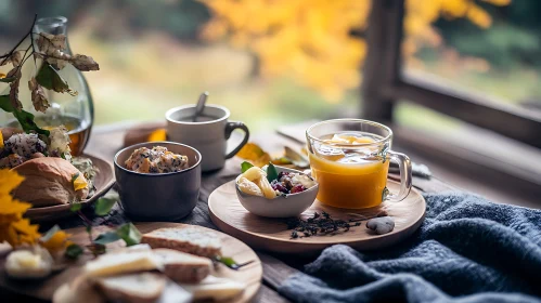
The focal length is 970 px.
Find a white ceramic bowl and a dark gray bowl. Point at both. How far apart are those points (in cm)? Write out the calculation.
White ceramic bowl: pixel (280, 201), depth: about 101.6 cm
Dark gray bowl: pixel (158, 186), depth: about 101.3 cm
Offset in the image plane: about 12.8 cm
Depth offset = 101.6 - 101.3 = 0.3 cm
Straight-line distance = sqrt(offset in the image plane^2 + depth offset^2) = sqrt(12.8^2 + 0.3^2) = 12.8 cm
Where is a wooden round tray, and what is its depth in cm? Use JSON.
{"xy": [312, 245], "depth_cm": 97.7}
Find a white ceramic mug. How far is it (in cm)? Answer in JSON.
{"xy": [205, 132], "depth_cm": 116.1}
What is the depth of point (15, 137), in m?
1.051
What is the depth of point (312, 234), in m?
1.005
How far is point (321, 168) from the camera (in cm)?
106.2
